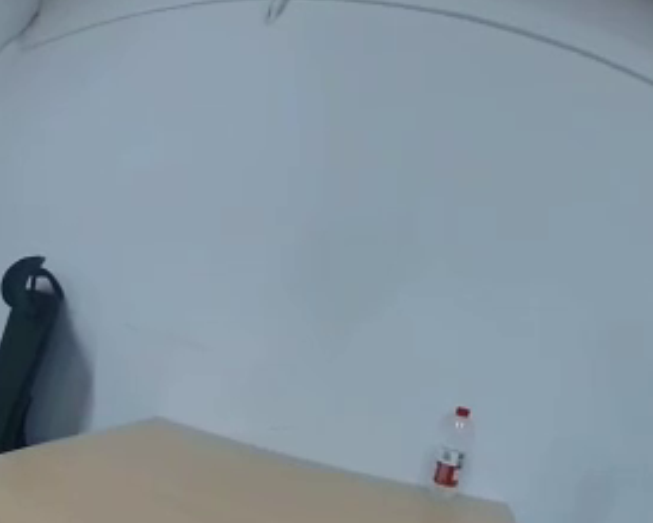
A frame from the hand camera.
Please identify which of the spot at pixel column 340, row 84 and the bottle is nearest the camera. the bottle
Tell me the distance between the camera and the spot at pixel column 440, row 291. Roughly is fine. approximately 87 centimeters
